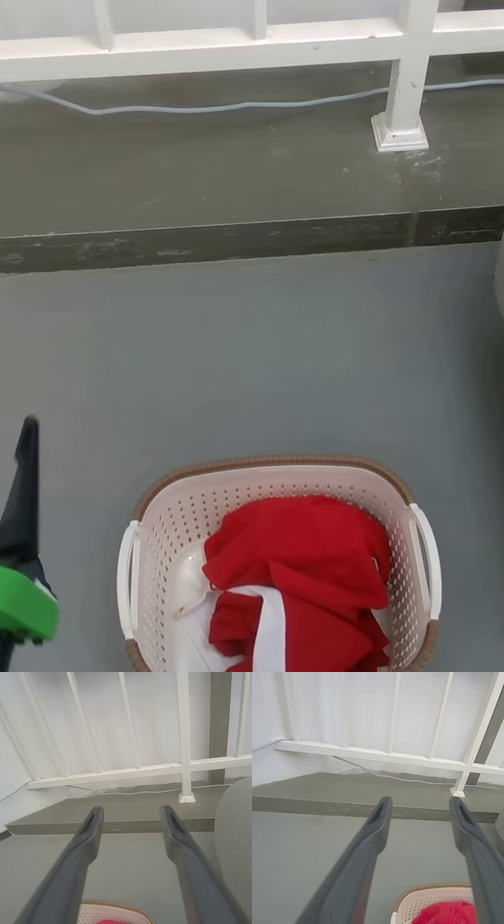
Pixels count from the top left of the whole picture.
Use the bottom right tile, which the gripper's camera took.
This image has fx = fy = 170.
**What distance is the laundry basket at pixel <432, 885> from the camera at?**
40.5 centimetres

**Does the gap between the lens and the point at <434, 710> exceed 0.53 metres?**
yes

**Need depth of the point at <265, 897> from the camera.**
53.0 centimetres

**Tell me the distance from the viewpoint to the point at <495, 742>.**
87.3 centimetres

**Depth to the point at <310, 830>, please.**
73.4 centimetres

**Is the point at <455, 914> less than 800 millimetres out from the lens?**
yes

